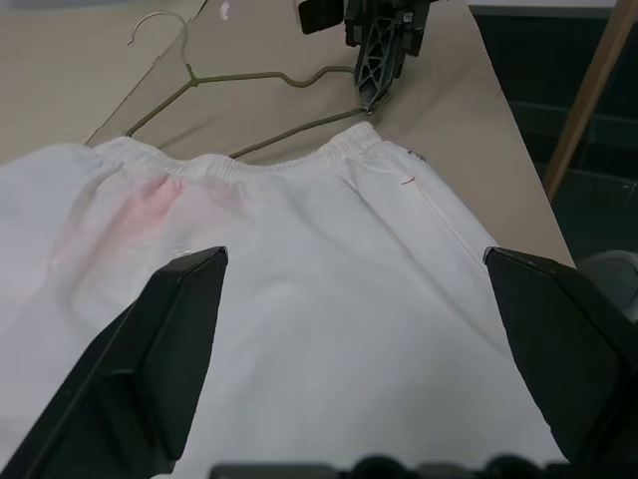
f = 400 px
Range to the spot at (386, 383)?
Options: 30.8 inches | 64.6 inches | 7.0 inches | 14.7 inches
7.0 inches
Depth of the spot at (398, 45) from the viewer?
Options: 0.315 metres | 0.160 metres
0.315 metres
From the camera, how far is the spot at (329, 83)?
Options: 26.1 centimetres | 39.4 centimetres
39.4 centimetres
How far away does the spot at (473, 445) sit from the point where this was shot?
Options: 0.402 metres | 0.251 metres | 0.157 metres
0.157 metres
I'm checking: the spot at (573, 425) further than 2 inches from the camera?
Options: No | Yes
Yes
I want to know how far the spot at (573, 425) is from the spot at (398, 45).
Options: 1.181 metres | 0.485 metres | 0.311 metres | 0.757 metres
0.311 metres
